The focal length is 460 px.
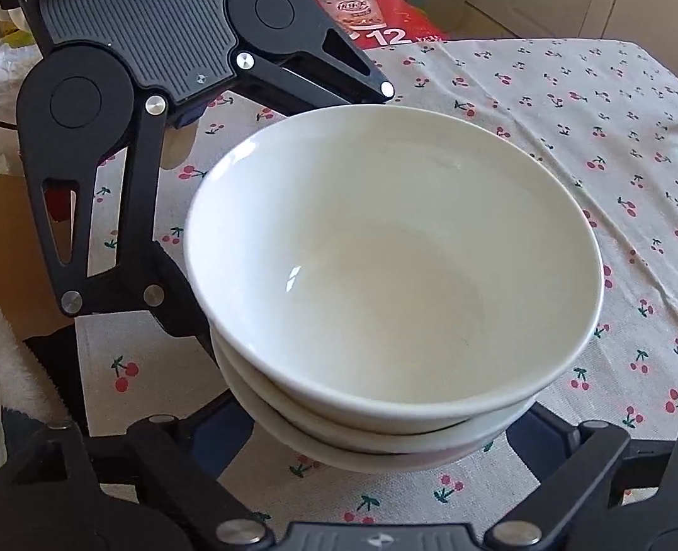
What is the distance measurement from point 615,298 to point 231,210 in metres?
0.203

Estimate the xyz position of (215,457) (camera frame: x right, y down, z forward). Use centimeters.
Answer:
(-3.0, 4.3, 10.2)

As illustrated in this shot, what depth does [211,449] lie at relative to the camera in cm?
10.1

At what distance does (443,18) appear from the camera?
1518mm

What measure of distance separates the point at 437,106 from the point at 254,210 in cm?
22.1

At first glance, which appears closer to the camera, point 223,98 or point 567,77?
point 223,98

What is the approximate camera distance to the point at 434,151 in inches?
5.69

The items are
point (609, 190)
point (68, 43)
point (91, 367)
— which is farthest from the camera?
point (609, 190)

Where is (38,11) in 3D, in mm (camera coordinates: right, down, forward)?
(-101, -86, 112)

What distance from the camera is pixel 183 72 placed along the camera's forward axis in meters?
0.147

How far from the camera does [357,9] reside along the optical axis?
0.469 meters

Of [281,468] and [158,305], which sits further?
[281,468]

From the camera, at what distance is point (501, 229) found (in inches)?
5.37

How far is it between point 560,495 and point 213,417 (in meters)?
0.077

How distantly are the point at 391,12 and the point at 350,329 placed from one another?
0.454m

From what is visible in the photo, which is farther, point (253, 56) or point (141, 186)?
point (253, 56)

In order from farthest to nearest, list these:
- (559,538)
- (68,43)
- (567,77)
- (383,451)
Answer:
(567,77) > (68,43) > (383,451) > (559,538)

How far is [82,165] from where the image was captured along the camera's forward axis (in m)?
0.129

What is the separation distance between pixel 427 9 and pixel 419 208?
5.324ft

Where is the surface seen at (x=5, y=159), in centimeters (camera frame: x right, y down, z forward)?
(-52.1, -18.0, 57.6)

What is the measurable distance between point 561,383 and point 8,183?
2.390ft

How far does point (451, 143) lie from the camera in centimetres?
14.2

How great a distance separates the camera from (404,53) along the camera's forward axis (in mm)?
351
